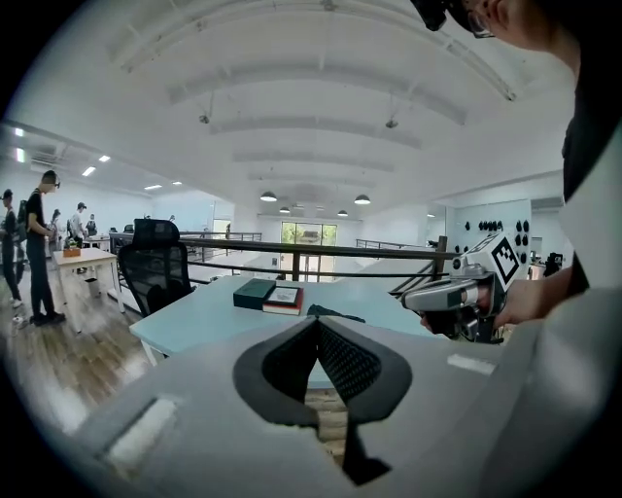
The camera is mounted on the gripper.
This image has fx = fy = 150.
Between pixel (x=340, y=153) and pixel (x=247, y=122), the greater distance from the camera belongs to pixel (x=340, y=153).
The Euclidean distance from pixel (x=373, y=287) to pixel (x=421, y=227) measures 407 cm.
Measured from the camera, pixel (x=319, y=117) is 267 cm away.
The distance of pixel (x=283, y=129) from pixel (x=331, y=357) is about 431 cm.
